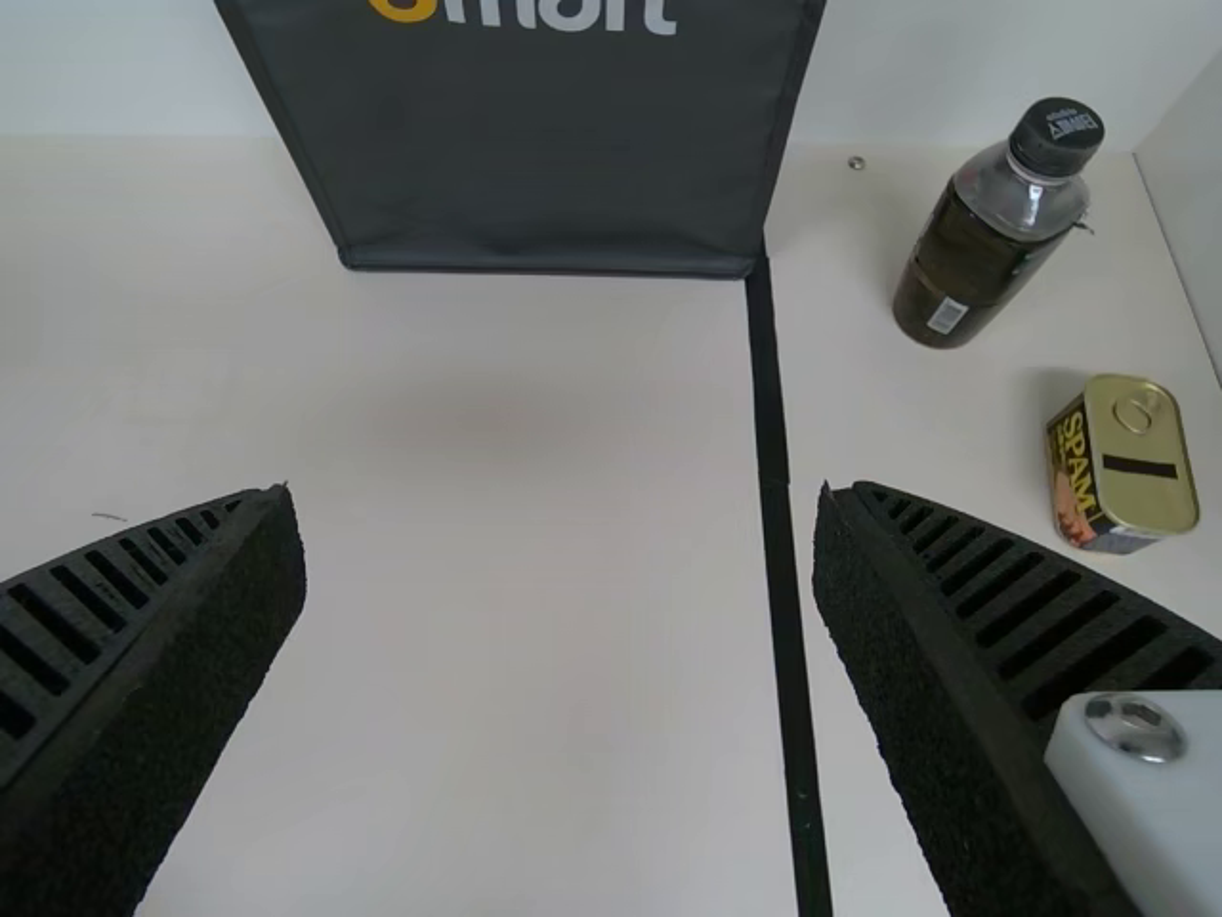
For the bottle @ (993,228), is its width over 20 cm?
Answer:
Nope
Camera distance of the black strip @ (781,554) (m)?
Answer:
0.454 m, roughly.
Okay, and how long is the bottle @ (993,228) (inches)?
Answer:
I'd guess 6.4 in.
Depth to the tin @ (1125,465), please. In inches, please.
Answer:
17.0 in.
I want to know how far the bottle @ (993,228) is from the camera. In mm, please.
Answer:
The depth is 421 mm.
